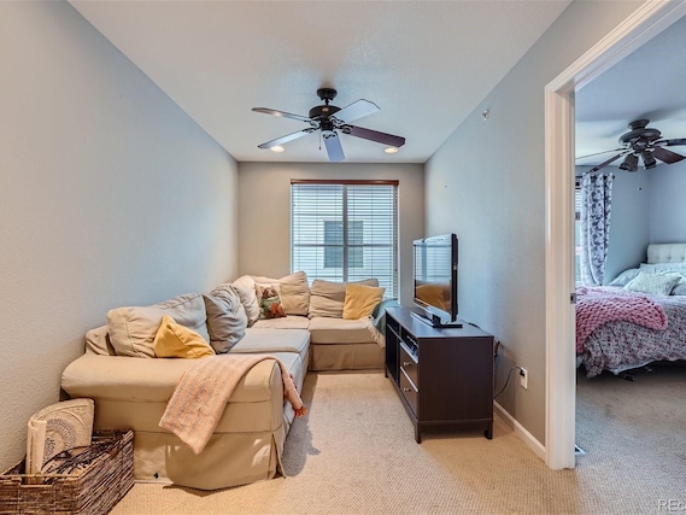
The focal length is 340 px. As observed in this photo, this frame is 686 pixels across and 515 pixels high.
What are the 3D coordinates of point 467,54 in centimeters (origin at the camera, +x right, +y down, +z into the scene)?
(79, -129, 216)

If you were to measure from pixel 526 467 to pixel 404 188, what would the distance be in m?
3.68

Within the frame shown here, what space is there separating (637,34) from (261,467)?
2.61 meters

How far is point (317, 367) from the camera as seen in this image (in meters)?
3.49

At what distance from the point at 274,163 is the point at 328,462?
384 cm

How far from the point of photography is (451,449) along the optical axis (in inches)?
81.9

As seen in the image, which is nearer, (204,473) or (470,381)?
(204,473)

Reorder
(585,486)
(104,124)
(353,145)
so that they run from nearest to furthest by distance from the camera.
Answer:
(585,486) < (104,124) < (353,145)

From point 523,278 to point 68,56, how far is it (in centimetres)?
287

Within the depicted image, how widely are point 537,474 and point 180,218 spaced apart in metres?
3.13

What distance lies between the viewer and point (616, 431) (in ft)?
7.37

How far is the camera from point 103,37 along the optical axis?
2014 mm

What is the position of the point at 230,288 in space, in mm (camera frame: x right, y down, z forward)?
(-1094, 306, 3353)

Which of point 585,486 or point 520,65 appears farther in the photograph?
point 520,65

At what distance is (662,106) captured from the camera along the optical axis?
3024 mm

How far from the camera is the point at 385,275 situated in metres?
4.96

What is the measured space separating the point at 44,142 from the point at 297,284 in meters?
2.90

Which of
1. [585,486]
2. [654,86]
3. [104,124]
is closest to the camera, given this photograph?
[585,486]

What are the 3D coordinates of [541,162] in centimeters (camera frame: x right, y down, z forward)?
(116, -56, 196)

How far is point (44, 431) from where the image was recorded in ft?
4.85

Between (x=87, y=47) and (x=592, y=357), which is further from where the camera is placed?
(x=592, y=357)

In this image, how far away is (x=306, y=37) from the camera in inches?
79.0

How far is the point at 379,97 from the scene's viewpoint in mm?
2750
